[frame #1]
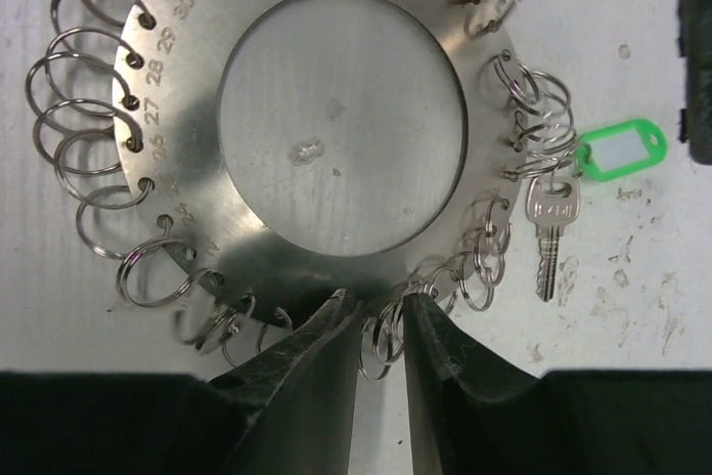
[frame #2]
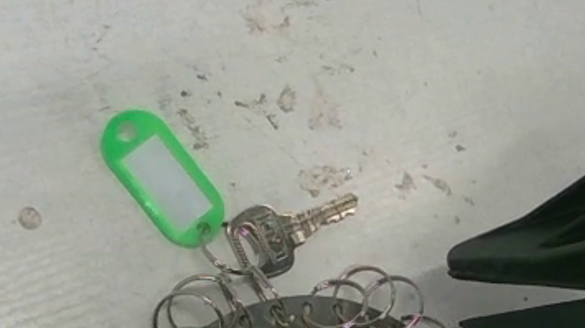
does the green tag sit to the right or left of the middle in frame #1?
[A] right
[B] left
[A] right

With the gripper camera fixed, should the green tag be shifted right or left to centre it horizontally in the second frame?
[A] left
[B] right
[B] right

